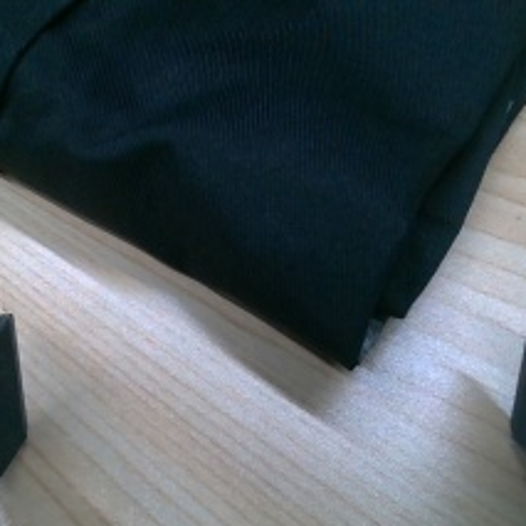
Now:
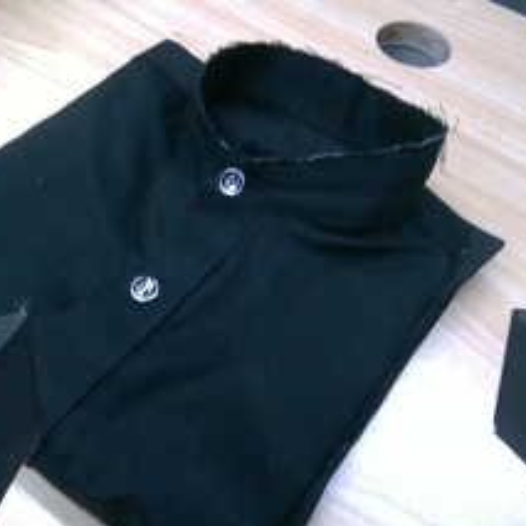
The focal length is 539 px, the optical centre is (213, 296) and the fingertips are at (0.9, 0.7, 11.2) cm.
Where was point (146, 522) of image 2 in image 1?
[195, 192]
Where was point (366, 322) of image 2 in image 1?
out of view
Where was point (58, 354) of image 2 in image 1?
out of view
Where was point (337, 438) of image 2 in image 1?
[506, 73]
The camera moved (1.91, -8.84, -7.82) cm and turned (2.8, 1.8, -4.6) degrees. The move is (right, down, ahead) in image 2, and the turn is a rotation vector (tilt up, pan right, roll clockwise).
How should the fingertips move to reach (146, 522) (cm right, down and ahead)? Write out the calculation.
Match in image 1: (195, 192)
Lens distortion: small
Without the rotation = (195, 192) rotated by (-2.8, -1.8, 4.6) degrees = (186, 217)
Shift in y = 217 - 522 = -305 px
Pixels from centre = 217 - 296 = -79 px
Depth = (focal length * move down - pixels from centre * move ahead) / shift = (539 * (-8.84) - (-79) * (-7.82)) / (-305) = (-4764.76 - 617.78) / (-305) = -5382.54 / (-305) = 17.6 cm
Right of the camera = (x - centre x) * depth / focal length = (146 - 213) * 17.6 / 539 = -2.2 cm
Down from the camera = (y - centre y) * depth / focal length = (522 - 296) * 17.6 / 539 = 7.4 cm
Offset = (right, down, depth) - fingertips = (-2.2, 7.4, 17.6) - (0.9, 0.7, 11.2) = (-3.1, 6.7, 6.4) cm
Would closing now pinch that exact spot? no
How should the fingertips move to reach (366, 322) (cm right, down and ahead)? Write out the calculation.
Match in image 1: out of view, so can't triangulate
Depth by eye: about 21.7 cm
Right of the camera = (x - centre x) * depth / focal length = (366 - 213) * 21.7 / 539 = 6.2 cm
Down from the camera = (y - centre y) * depth / focal length = (322 - 296) * 21.7 / 539 = 1.0 cm
Offset = (right, down, depth) - fingertips = (6.2, 1.0, 21.7) - (0.9, 0.7, 11.2) = (5.3, 0.3, 10.5) cm
Would closing now pinch that exact spot? no
